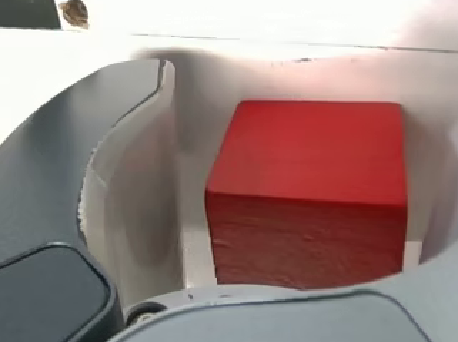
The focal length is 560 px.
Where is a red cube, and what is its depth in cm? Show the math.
Position in the image: (306, 190)
Endpoints: (206, 195), (405, 195)
Size in pixels = 405 - 206 = 199 px
Real size: about 4.0 cm
Distance = focal length * real size / size in pixels = 560 * 4.0 / 199 = 11.3 cm
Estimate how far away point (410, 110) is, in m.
0.14
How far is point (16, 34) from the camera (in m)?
0.16
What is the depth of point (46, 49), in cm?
15.9
